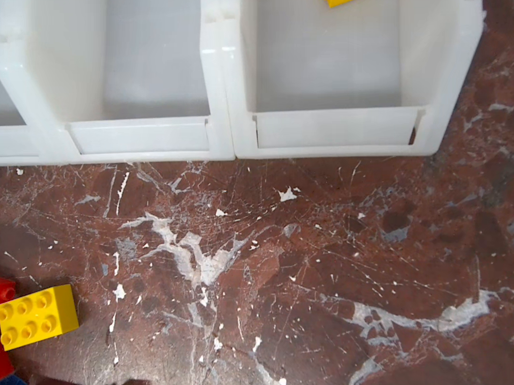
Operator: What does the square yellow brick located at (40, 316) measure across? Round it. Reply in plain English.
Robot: To grasp the square yellow brick located at (40, 316), the gripper must open about 0.03 m.
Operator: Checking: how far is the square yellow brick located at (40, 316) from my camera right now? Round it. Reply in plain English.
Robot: As far as I can tell, the square yellow brick located at (40, 316) is 0.23 m from the camera.
